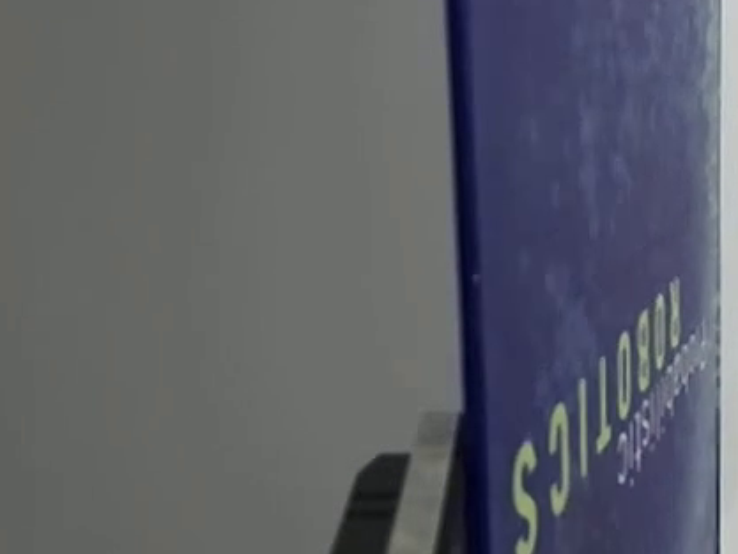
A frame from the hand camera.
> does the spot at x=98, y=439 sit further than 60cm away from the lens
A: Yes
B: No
B
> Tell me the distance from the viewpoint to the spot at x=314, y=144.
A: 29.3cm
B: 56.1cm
A
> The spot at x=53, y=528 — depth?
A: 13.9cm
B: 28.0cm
B
